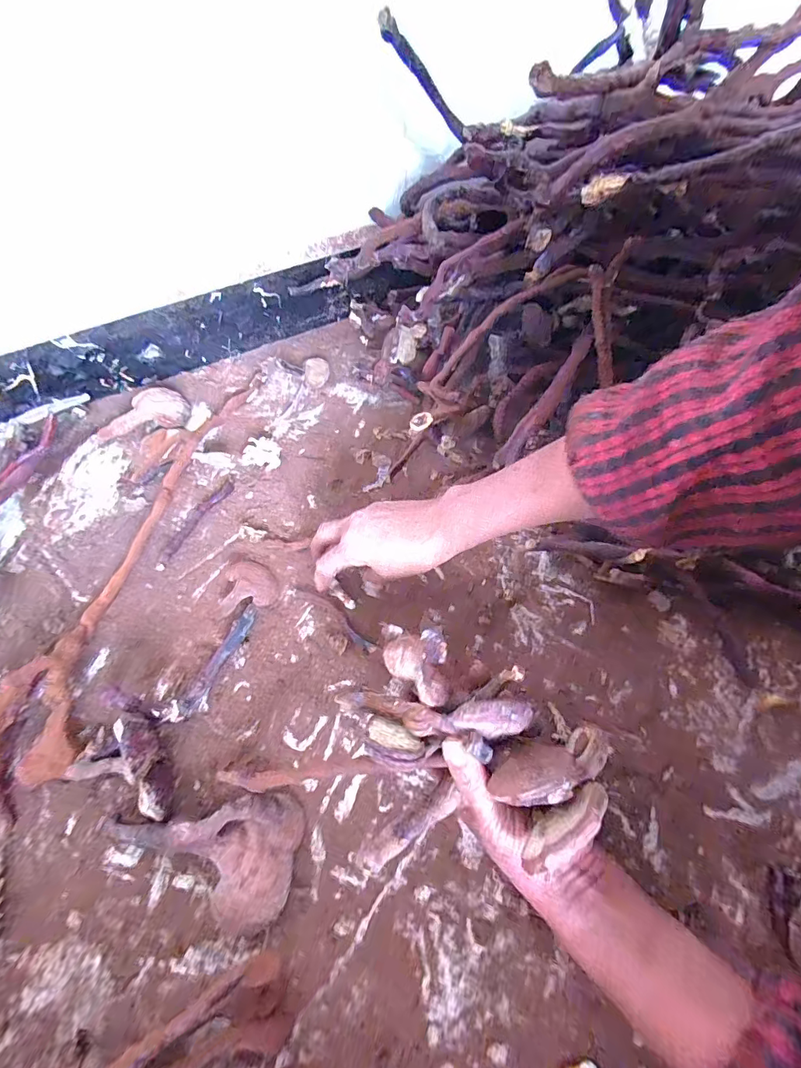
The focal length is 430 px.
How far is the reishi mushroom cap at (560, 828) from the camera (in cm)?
23.3
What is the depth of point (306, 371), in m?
0.565
